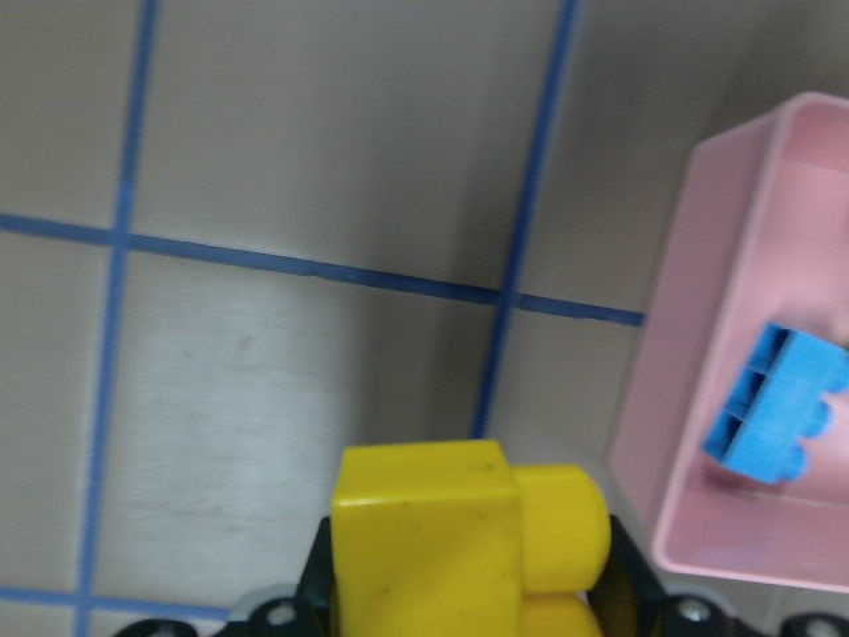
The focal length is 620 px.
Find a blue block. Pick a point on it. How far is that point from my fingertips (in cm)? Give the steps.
Where the fingertips would meet: pixel (475, 541), depth: about 16.0 cm
Blue block: pixel (774, 408), depth: about 38.5 cm
Ahead = object depth - fingertip depth = 38.5 - 16.0 = 22.5 cm
Right of the fingertips: about 20.5 cm
Down from the fingertips: about -0.3 cm
Total distance = sqrt(ahead^2 + right^2 + down^2) = sqrt(22.5^2 + 20.5^2 + (-0.3)^2) = 30.4 cm
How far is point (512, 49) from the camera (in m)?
0.37
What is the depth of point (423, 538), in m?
0.12
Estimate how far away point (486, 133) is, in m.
0.38
